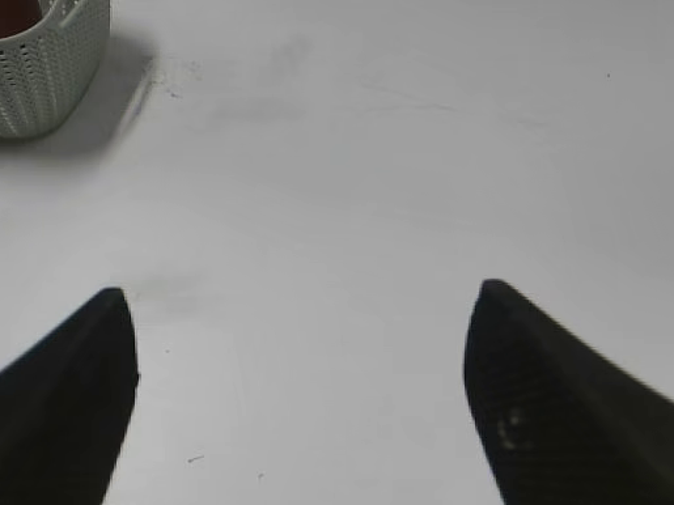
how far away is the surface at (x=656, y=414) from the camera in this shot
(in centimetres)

Around 8.1 centimetres.

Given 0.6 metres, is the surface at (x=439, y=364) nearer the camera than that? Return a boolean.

True

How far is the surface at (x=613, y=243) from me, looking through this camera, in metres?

Around 0.398 metres.

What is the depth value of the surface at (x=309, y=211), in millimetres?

Around 391 millimetres.

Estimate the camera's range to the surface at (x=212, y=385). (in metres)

Around 0.327 metres.

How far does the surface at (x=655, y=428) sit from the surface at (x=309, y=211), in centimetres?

Around 32.1 centimetres.

